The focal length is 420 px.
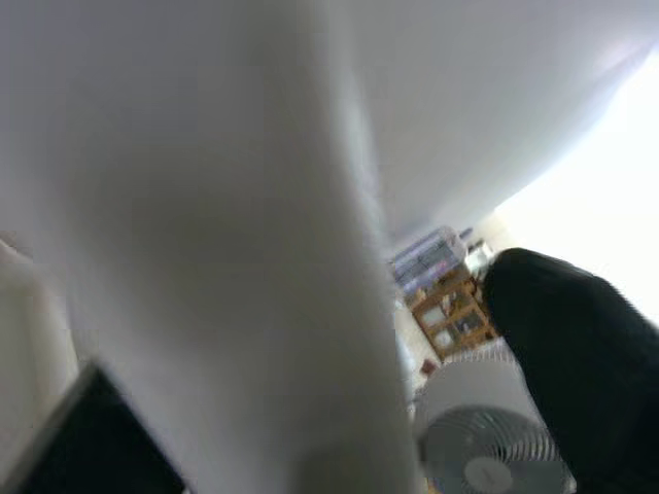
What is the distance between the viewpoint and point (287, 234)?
0.070 meters

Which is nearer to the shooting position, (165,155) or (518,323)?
(165,155)

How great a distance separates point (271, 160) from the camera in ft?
0.221

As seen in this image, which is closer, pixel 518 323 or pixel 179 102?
pixel 179 102

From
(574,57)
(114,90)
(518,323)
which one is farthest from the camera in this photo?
(574,57)

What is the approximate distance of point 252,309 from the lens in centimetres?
6.7

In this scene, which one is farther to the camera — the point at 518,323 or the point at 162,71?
the point at 518,323

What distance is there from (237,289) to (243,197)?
0.015m

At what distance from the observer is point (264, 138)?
0.065 meters

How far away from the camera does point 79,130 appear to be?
0.199 ft

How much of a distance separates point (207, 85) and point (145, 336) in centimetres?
4.0

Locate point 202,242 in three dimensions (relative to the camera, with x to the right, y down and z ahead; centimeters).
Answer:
(-2.0, -0.1, 6.6)

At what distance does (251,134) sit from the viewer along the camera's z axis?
6.4 cm

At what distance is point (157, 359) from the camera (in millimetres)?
67

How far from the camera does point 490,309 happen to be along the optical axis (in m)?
0.094

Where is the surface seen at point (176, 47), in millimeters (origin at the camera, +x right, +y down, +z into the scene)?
(-21, -27, 57)

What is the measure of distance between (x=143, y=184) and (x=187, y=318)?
0.071 feet

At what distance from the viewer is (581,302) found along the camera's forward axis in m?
0.069

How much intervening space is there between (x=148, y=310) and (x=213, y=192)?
21mm

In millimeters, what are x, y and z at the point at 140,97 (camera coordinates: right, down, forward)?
(-26, -20, 57)

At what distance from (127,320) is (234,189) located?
0.027 meters

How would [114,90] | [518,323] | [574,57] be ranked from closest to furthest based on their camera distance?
[114,90] → [518,323] → [574,57]
